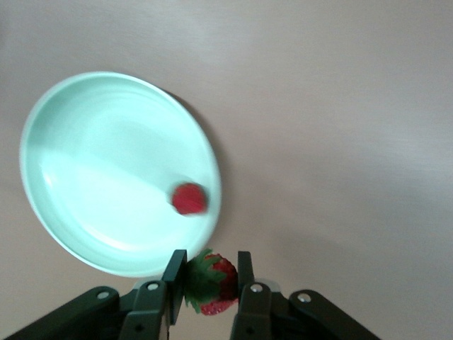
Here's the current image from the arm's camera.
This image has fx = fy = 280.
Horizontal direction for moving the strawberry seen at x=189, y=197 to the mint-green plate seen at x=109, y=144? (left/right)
left
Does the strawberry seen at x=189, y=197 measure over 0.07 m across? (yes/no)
no
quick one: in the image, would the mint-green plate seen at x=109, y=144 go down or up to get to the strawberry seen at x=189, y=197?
down
